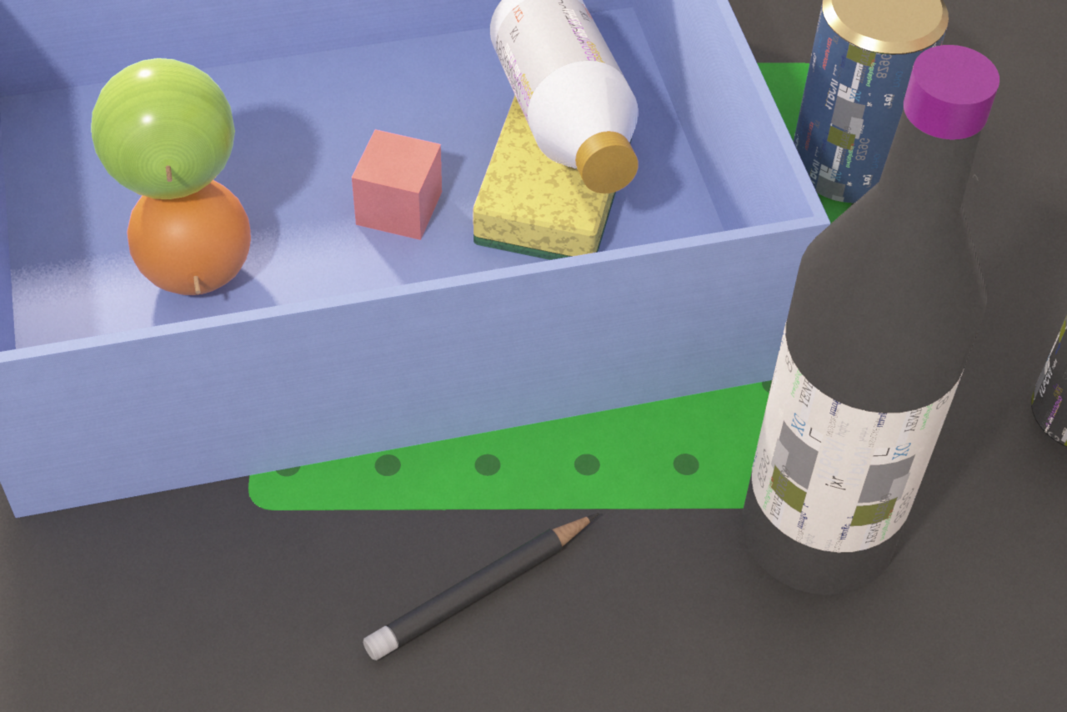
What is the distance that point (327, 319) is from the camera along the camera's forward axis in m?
0.752

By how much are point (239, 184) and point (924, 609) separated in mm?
442

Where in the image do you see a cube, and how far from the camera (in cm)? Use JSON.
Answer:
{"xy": [397, 184], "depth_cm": 89.9}

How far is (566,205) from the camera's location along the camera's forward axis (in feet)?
2.968

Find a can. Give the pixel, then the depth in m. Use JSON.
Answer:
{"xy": [860, 88], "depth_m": 0.880}

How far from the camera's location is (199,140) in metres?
0.814

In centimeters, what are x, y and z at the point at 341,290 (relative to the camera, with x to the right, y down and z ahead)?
(-10.4, -3.5, 90.2)

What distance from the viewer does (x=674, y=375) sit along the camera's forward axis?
2.795 feet

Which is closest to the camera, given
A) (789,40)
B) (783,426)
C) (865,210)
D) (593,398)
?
(865,210)

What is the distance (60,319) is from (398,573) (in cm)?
23.9

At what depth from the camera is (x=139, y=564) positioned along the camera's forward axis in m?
0.801

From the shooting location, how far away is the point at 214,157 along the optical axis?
82.5 centimetres

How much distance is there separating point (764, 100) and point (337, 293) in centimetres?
25.0

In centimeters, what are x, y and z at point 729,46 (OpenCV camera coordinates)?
(10.2, -16.1, 86.8)

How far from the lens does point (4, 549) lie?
31.66 inches

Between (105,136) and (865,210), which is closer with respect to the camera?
(865,210)

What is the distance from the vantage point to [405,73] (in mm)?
1006

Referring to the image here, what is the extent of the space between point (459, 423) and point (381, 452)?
42mm

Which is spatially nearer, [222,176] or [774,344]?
[774,344]
